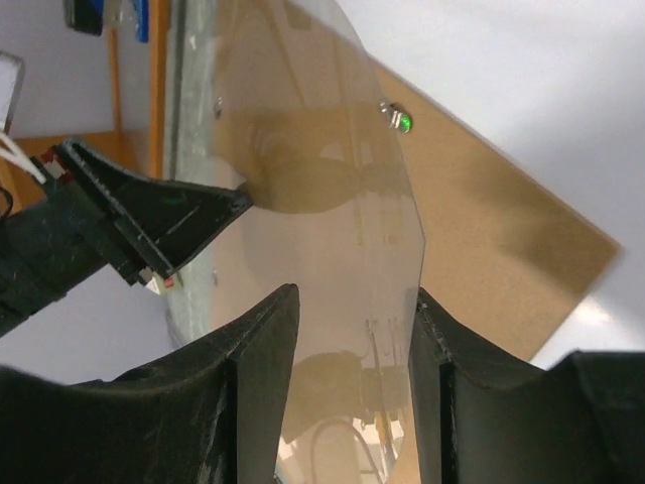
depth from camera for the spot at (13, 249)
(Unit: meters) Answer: Roughly 0.271 meters.
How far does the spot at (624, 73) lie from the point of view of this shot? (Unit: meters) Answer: The camera is 0.109 meters from the spot at (624, 73).
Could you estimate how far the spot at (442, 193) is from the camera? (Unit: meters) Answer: The camera is 0.175 meters from the spot at (442, 193).
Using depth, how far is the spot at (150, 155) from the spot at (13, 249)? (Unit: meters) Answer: It's about 0.252 meters.
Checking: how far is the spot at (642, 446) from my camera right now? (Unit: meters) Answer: Depth: 0.028 meters.
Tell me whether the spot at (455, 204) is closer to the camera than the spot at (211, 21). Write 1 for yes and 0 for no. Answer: 1
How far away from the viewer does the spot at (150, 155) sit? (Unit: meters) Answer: The camera is 0.502 meters from the spot at (150, 155).
